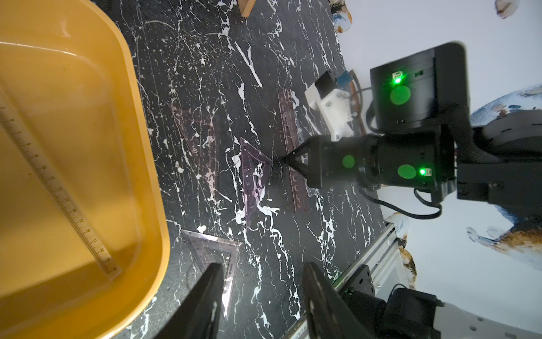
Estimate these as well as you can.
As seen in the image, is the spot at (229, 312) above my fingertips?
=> no
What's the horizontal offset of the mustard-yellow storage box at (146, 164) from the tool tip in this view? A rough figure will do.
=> left 4 in
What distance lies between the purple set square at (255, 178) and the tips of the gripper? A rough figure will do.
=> 8 in
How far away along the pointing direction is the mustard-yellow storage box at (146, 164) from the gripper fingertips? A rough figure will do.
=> 3 in
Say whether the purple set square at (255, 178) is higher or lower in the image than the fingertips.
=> higher
